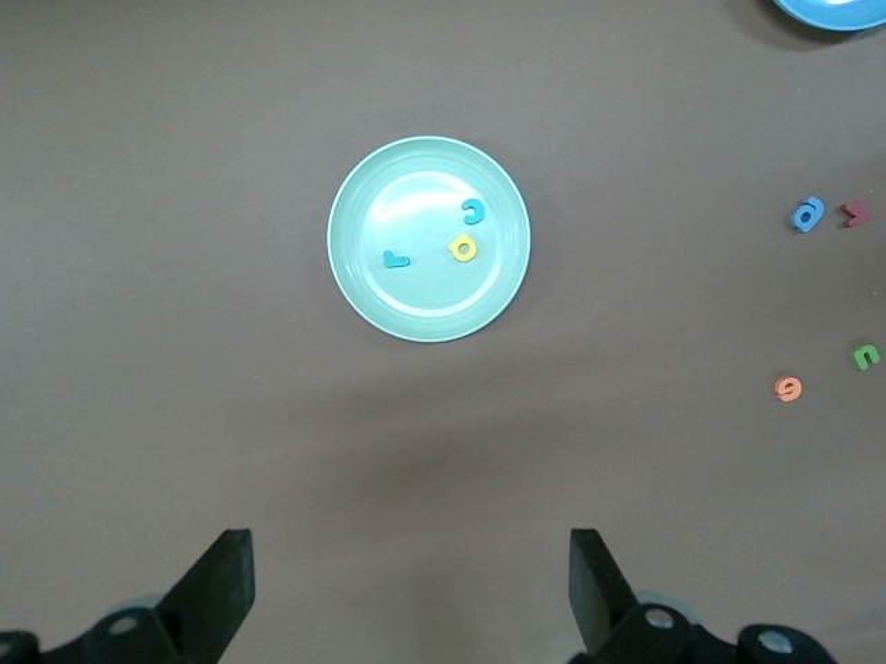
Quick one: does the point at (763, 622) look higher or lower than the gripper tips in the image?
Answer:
lower
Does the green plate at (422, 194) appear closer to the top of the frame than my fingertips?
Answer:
yes
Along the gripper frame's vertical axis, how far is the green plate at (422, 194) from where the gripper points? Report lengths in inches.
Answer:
6.8 inches up
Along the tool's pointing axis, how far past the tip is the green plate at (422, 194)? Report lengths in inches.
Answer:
~15.1 inches
